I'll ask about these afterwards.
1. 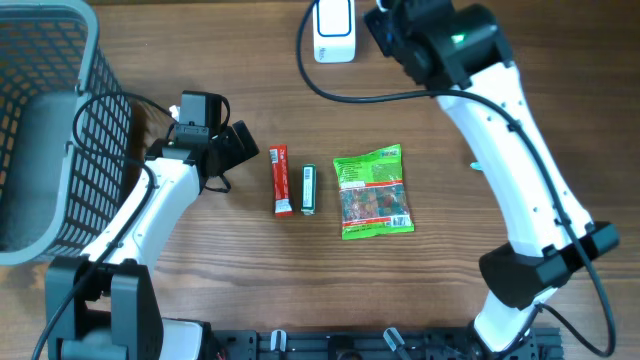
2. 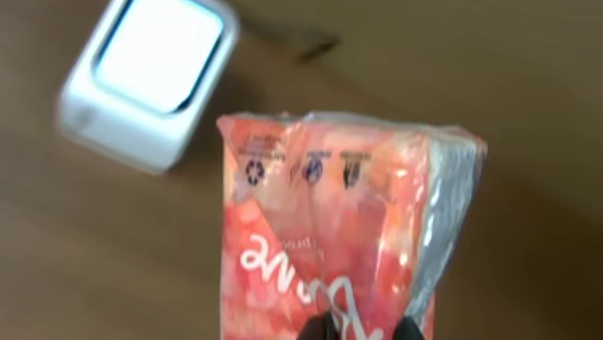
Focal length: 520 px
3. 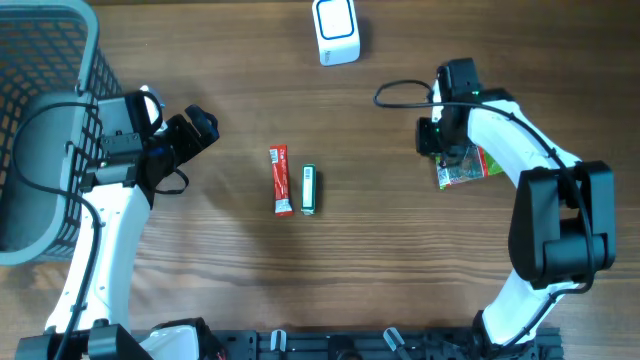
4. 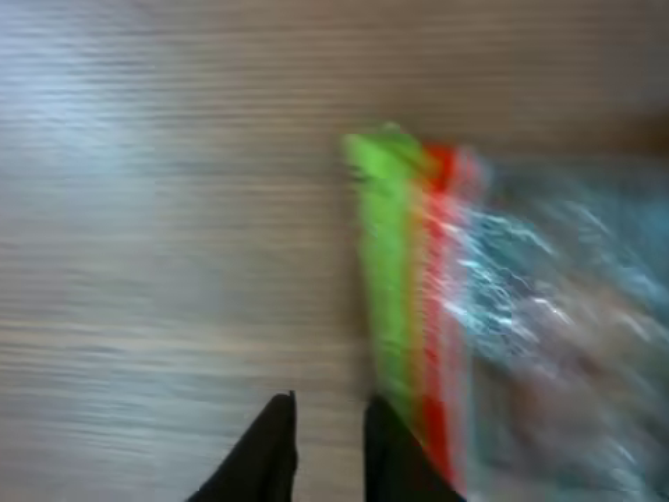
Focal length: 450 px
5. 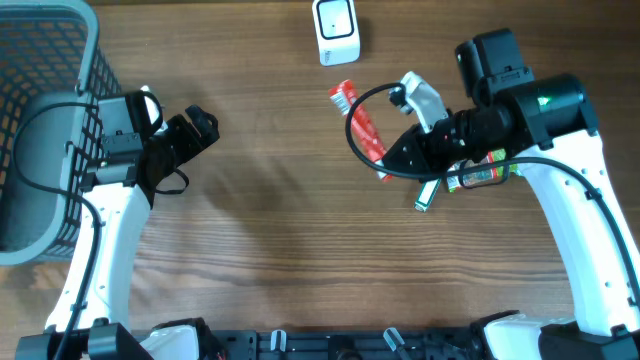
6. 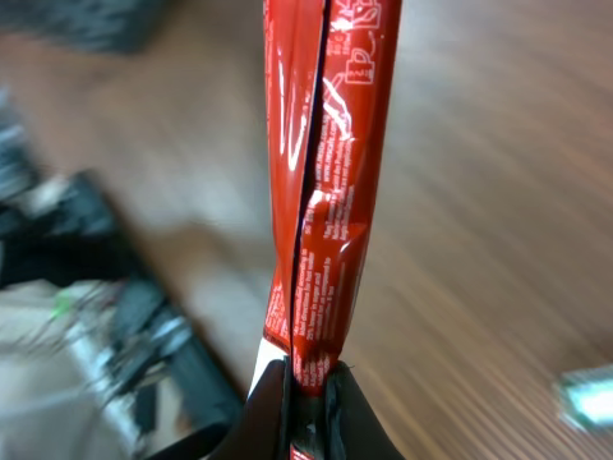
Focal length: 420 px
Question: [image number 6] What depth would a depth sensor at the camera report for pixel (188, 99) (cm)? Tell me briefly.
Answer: It's about 49.9 cm away.

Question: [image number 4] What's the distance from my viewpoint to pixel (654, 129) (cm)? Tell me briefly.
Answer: 9.4 cm or so.

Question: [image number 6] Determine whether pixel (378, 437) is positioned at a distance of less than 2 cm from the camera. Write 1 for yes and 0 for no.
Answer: 0

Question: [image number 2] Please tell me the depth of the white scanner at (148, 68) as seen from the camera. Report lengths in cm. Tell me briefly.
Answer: 38.8 cm or so.

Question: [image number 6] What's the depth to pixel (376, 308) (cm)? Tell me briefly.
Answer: I'd say 37.0 cm.

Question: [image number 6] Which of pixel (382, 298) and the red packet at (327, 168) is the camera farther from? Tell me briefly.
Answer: The more distant is pixel (382, 298).

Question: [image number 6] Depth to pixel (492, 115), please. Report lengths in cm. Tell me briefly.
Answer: About 33.1 cm.

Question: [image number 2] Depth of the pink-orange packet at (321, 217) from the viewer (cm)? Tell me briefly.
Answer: 9.2 cm.

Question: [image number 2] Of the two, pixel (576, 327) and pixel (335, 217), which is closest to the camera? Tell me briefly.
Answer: Closer: pixel (335, 217)

